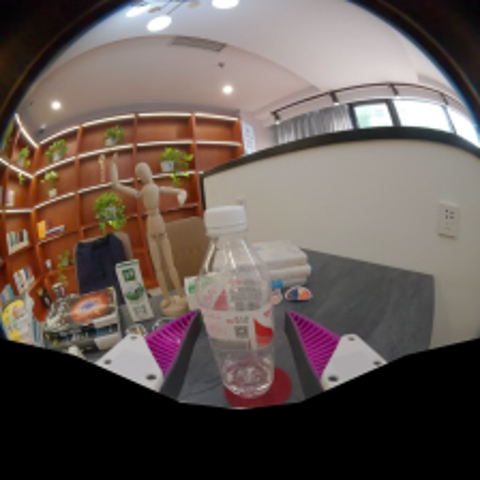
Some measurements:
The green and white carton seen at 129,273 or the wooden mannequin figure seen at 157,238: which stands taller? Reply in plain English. The wooden mannequin figure is taller.
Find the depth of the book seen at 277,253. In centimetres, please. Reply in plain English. Estimated at 46.8cm.
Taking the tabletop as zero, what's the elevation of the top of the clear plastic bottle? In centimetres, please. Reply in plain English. Its top is 22.3cm up.
